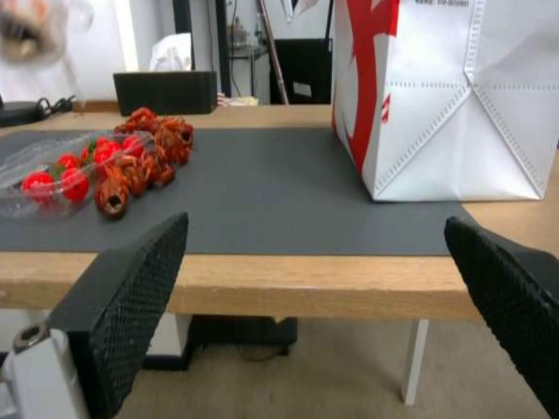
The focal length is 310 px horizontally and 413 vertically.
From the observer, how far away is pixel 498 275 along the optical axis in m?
0.089

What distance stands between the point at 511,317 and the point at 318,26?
2.973m

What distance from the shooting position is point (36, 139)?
62.1cm

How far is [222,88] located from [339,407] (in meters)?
1.158

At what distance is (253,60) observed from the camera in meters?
1.887

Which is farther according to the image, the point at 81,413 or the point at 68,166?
the point at 68,166

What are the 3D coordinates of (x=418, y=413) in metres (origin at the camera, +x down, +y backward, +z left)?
(0.525, -1.051, -0.477)

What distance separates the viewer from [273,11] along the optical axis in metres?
2.769

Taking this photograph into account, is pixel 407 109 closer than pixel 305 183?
Yes

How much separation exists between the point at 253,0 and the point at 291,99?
722 mm

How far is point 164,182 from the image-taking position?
0.407 metres

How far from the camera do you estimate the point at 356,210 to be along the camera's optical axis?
343 mm

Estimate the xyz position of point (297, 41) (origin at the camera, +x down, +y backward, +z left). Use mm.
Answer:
(-1108, -2728, -160)

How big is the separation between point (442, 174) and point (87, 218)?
397 mm

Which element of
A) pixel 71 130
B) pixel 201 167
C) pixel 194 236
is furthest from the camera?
pixel 71 130

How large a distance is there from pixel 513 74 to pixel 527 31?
0.103ft

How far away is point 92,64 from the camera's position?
0.828m

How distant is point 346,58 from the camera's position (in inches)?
16.22

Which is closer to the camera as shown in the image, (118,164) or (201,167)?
(118,164)

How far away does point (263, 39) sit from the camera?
2.731 m

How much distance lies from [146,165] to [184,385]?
95.9 cm

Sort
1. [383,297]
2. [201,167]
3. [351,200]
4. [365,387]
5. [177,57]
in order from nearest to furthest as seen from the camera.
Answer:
[383,297] → [351,200] → [201,167] → [177,57] → [365,387]

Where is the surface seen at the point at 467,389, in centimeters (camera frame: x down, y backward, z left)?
(50.0, -112.8, -69.6)
